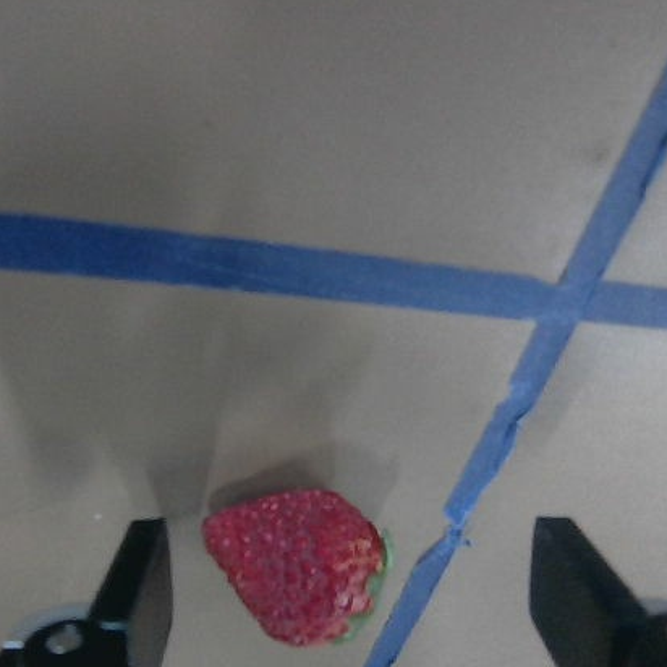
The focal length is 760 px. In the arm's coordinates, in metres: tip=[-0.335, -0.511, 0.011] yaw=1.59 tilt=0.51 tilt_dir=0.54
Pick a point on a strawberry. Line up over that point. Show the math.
Strawberry: pixel (300, 554)
Spot straight below the gripper: (350, 550)
Offset right in the picture ≈ -0.012 m
Offset up in the picture ≈ 0.009 m
Picture right, in the arm's axes = (cos(yaw), sin(yaw)) = (cos(1.59), sin(1.59)) = (-0.019, 1.000)
Picture up, in the arm's axes = (-sin(yaw), cos(yaw)) = (-1.000, -0.019)
Move = offset right × picture right + offset up × picture up = -0.012 × (-0.019, 1.000) + 0.009 × (-1.000, -0.019) = (-0.009, -0.012) m
Goal = tip + move = (-0.335, -0.511) + (-0.009, -0.012) = (-0.344, -0.523) m
Distance to move = √((-0.009)² + (-0.012)²) = 0.015 m
Lined up already (within 0.02 m)? 0.015 < 0.02, so yes
